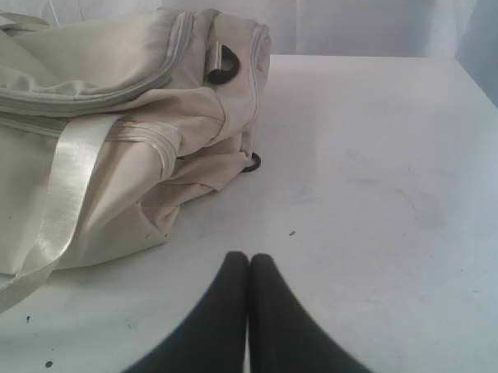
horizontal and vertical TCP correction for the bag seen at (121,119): Left by 82 mm, up by 14 mm.
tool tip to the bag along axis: 164 mm.
